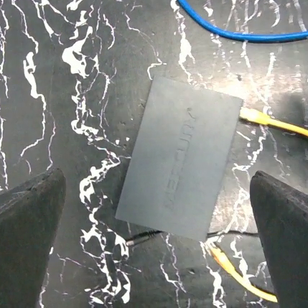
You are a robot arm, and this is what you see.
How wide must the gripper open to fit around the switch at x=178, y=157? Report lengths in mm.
99 mm
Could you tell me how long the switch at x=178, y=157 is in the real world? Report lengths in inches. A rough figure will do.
6 in
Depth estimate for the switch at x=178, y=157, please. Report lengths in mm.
327 mm
